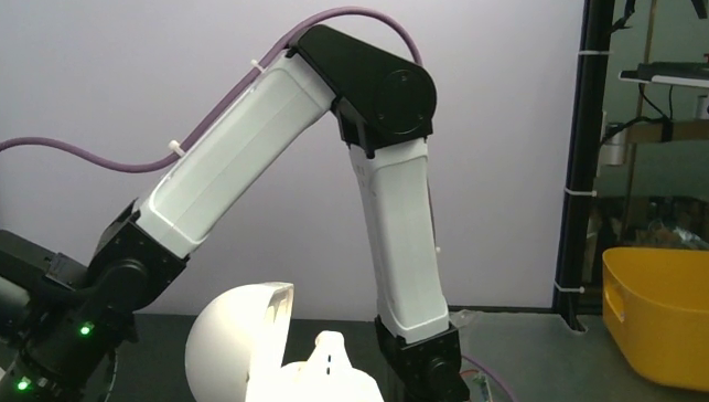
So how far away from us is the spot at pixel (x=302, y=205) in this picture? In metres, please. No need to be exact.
0.80 metres.
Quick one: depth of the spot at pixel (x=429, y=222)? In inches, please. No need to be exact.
17 inches.
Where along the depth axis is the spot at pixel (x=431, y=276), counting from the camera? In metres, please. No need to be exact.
0.45 metres.
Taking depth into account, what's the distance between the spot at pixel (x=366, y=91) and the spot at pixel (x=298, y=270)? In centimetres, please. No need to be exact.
51 centimetres.
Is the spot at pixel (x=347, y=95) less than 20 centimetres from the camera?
No.
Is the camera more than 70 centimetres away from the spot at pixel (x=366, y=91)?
No.
